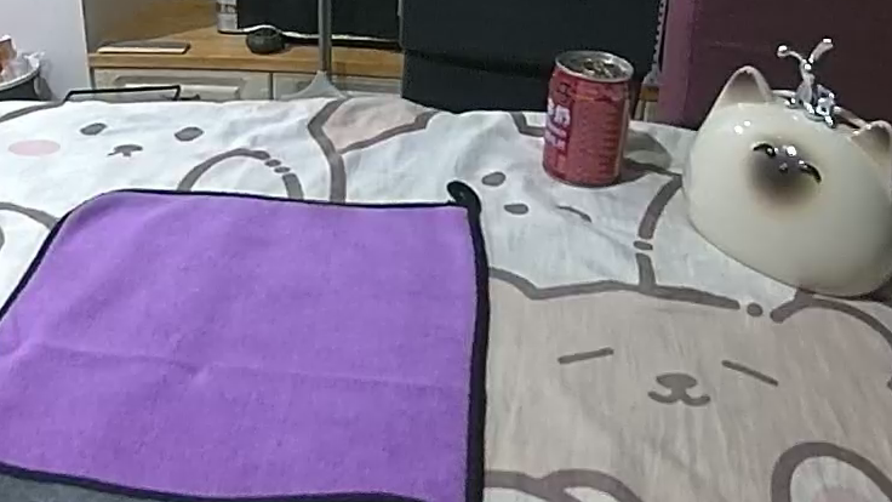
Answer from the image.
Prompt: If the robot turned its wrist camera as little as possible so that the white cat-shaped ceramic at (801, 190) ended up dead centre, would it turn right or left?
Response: right

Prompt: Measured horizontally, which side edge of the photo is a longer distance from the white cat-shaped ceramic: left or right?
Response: left

